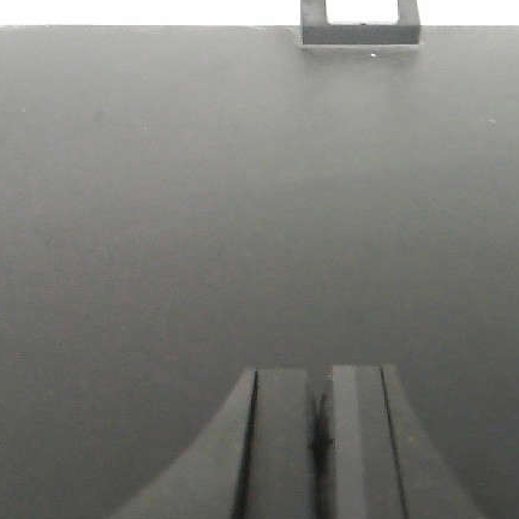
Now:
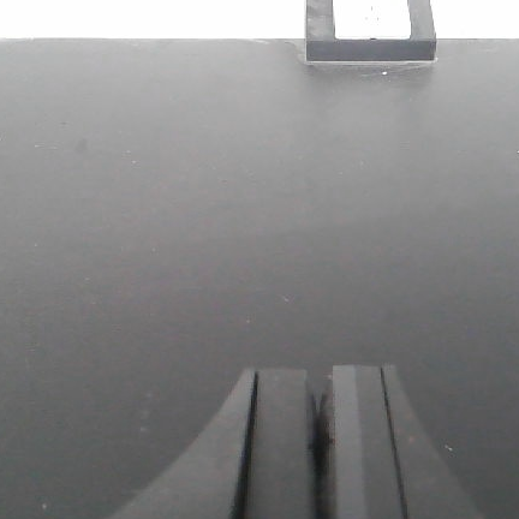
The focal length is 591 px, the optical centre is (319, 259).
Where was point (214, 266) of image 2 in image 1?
[222, 210]
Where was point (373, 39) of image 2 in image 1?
[363, 24]
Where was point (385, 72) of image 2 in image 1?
[374, 54]
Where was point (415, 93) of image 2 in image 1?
[401, 72]
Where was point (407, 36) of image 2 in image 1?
[395, 22]
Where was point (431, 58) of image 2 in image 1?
[417, 42]
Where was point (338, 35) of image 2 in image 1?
[330, 21]
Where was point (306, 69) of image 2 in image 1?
[302, 51]
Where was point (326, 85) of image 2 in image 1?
[320, 66]
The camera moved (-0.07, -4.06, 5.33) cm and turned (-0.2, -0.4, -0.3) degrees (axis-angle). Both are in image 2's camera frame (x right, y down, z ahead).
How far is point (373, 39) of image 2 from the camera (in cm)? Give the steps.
In image 1: (363, 24)
Lens distortion: small
Without the rotation = (363, 24) rotated by (0.2, 0.4, 0.3) degrees = (368, 22)
Shift in y = 22 - 39 = -17 px
Pixels from centre = 22 - 259 = -237 px
Depth = (focal length * move down - pixels from centre * move ahead) / shift = (591 * (-4.06) - (-237) * 5.33) / (-17) = (-2399.46 - (-1263.21)) / (-17) = -1136.25 / (-17) = 66.8 cm
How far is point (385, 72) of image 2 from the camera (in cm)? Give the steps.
In image 1: (374, 54)
Lens distortion: small
Without the rotation = (374, 54) rotated by (0.2, 0.4, 0.3) degrees = (379, 52)
Shift in y = 52 - 72 = -20 px
Pixels from centre = 52 - 259 = -207 px
Depth = (focal length * move down - pixels from centre * move ahead) / shift = (591 * (-4.06) - (-207) * 5.33) / (-20) = (-2399.46 - (-1103.31)) / (-20) = -1296.15 / (-20) = 64.8 cm
